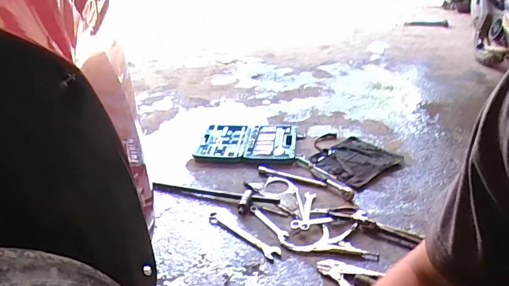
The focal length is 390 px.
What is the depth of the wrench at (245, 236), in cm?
113.9
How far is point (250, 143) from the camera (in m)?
1.52
